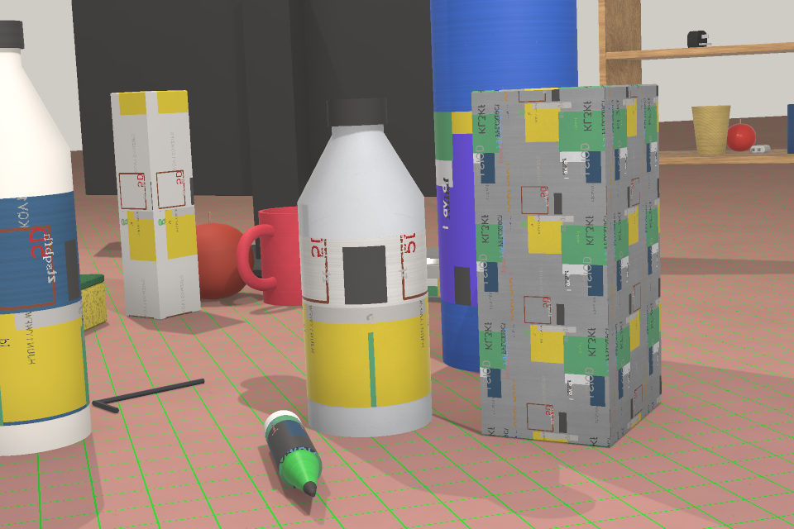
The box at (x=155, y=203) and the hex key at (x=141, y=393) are 27.3 centimetres apart.
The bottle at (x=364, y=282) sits 58.9 centimetres from the camera.
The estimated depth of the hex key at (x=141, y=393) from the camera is 70.2 centimetres.
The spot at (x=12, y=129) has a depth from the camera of 58.1 centimetres.
